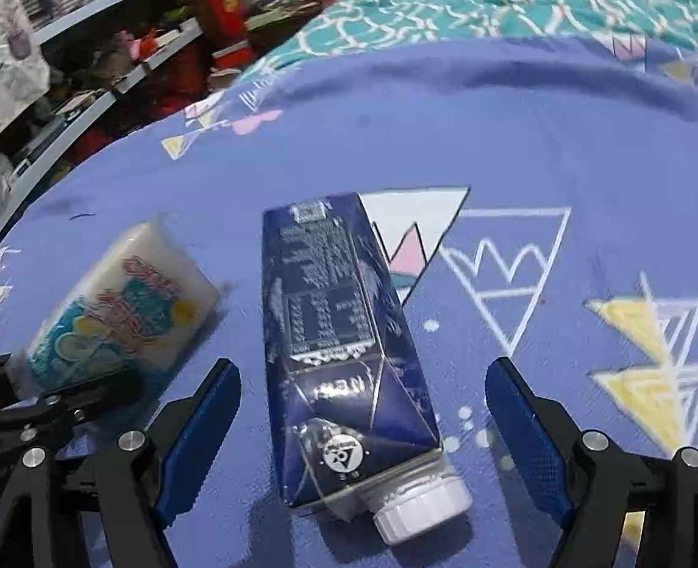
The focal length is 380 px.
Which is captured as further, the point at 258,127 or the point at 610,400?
the point at 258,127

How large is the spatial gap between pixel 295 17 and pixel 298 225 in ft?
5.81

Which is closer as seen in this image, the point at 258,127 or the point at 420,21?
the point at 258,127

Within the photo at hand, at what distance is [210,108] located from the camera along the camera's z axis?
1.534ft

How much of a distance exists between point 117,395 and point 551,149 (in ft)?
0.98

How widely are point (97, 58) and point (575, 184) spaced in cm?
148.2

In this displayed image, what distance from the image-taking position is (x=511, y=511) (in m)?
0.10

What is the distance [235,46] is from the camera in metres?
1.54

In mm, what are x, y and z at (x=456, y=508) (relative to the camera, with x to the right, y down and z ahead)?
(28, 60, 84)

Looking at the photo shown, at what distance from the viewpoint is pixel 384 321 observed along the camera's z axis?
0.11 m

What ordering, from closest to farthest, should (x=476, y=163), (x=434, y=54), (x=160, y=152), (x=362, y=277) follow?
1. (x=362, y=277)
2. (x=476, y=163)
3. (x=434, y=54)
4. (x=160, y=152)

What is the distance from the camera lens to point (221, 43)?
60.95 inches

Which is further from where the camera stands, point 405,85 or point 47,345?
point 405,85

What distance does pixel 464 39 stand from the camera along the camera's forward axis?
360 mm

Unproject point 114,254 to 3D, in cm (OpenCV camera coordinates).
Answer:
(-10.9, -1.3, 14.9)

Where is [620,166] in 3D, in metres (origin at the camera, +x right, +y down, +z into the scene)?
(0.182, -0.078, 0.195)

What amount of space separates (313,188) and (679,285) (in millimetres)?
236

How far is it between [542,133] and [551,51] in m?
0.17

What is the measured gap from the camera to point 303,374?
0.10 metres

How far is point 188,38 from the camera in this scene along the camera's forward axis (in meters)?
1.41

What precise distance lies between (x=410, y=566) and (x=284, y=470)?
61 mm

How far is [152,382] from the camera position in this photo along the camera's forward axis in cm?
17.3

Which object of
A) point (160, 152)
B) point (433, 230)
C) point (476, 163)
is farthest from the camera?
point (160, 152)
